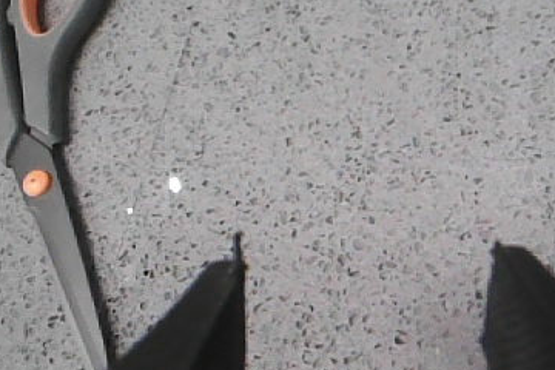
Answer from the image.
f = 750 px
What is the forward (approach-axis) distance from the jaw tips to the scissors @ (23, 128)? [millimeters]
about 168 mm
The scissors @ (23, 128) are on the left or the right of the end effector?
left
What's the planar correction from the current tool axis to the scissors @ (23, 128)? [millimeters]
128 mm left, then 38 mm down
